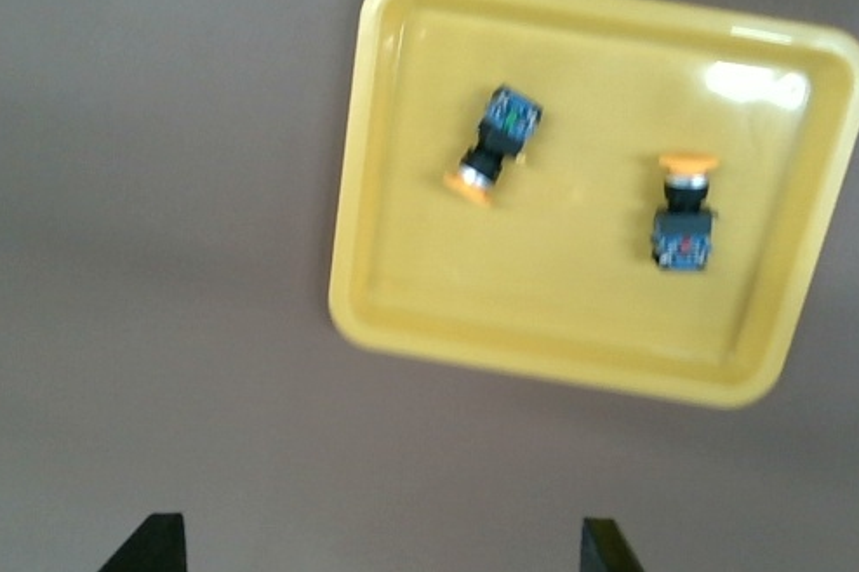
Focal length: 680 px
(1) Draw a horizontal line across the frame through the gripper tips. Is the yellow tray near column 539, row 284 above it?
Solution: yes
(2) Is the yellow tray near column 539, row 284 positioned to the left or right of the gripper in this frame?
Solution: right
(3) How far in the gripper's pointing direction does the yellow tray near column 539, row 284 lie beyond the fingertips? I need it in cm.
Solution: about 35 cm
